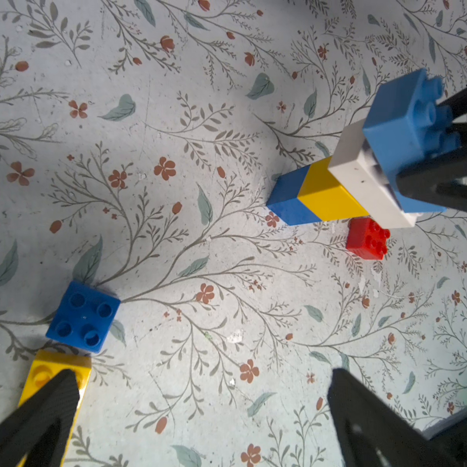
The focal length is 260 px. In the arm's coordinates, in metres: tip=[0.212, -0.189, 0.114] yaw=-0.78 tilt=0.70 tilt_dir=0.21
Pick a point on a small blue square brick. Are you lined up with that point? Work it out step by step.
Small blue square brick: pixel (86, 313)
Spot straight below the gripper: (141, 323)
Gap right in the image: about -0.037 m
Gap up in the image: about 0.012 m
Image right, in the arm's axes = (cos(yaw), sin(yaw)) = (cos(-0.78), sin(-0.78)) = (0.711, -0.703)
Image up, in the arm's axes = (-sin(yaw), cos(yaw)) = (0.703, 0.711)
Move = gap right * image right + gap up * image up = -0.037 * (0.711, -0.703) + 0.012 * (0.703, 0.711) = (-0.018, 0.035) m
Goal = tip + move = (0.212, -0.189) + (-0.018, 0.035) = (0.194, -0.154) m
Distance to move = sqrt((-0.018)^2 + 0.035^2) = 0.039 m
Lined up (within 0.02 m)? 0.039 >= 0.02, so no
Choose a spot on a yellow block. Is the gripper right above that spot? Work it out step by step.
Yellow block: pixel (324, 197)
Spot straight below the gripper: (141, 323)
Gap right in the image: about 0.111 m
Gap up in the image: about 0.081 m
Image right, in the arm's axes = (cos(yaw), sin(yaw)) = (cos(-0.78), sin(-0.78)) = (0.711, -0.703)
Image up, in the arm's axes = (-sin(yaw), cos(yaw)) = (0.703, 0.711)
Move = gap right * image right + gap up * image up = 0.111 * (0.711, -0.703) + 0.081 * (0.703, 0.711) = (0.136, -0.020) m
Goal = tip + move = (0.212, -0.189) + (0.136, -0.020) = (0.348, -0.209) m
Distance to move = sqrt(0.136^2 + (-0.020)^2) = 0.137 m
Lined up (within 0.02 m)? 0.137 >= 0.02, so no
